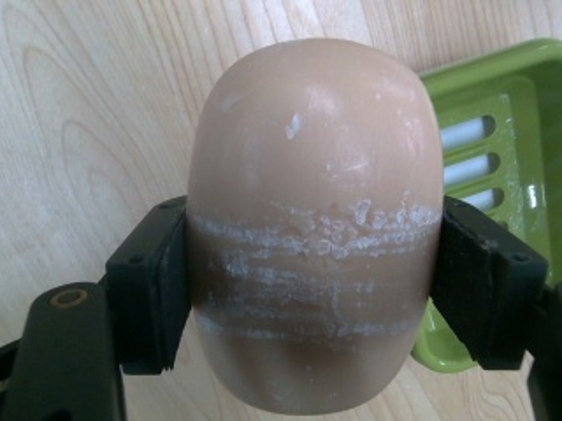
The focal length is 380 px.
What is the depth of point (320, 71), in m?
0.073
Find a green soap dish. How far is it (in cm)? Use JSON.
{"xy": [513, 97], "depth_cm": 16.6}
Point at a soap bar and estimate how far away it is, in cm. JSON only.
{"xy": [315, 188], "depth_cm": 7.2}
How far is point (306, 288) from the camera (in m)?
0.077
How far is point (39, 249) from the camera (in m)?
0.167
